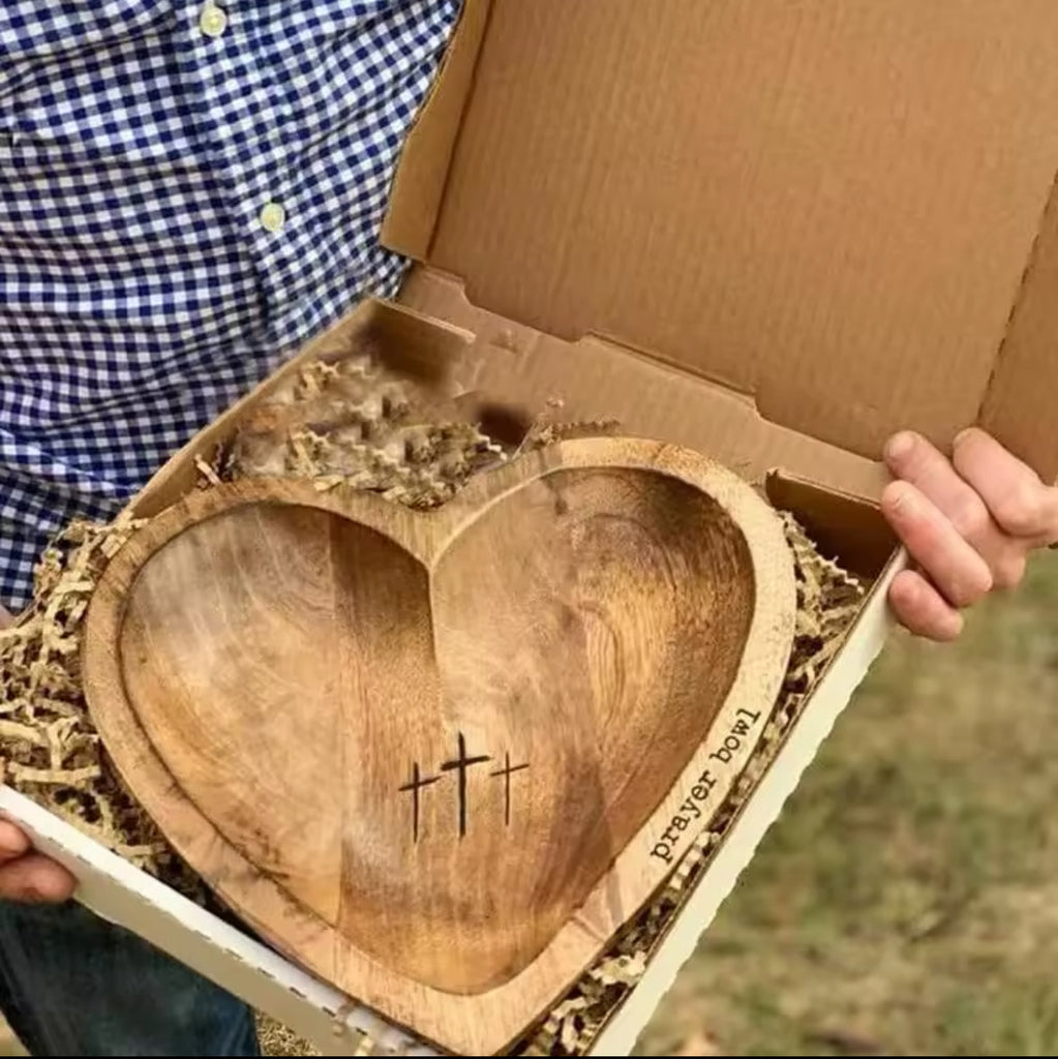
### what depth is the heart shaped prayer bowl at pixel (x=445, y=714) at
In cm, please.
96.9 cm

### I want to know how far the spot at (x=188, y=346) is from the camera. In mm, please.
1107 mm

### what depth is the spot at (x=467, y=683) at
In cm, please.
97.8 cm

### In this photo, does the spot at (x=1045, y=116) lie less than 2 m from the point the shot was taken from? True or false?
true

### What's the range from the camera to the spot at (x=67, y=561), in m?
1.041 m

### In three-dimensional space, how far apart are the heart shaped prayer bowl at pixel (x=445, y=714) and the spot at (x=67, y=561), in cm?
17.5 cm

